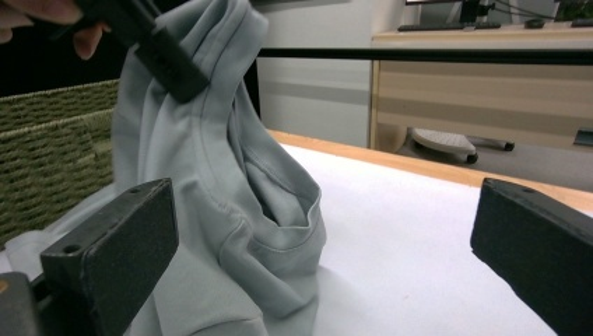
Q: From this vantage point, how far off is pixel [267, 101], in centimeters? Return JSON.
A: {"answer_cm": 175.0}
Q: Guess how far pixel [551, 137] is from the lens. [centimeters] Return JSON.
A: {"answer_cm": 114.6}
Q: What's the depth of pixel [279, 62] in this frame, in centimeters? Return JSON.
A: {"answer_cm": 160.4}
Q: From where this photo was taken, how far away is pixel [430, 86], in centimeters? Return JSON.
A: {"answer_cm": 131.8}
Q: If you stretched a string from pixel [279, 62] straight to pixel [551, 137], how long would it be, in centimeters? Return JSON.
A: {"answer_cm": 123.8}
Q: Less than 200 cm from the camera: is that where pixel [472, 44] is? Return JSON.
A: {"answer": true}
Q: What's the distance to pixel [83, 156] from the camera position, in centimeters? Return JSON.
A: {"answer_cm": 37.2}
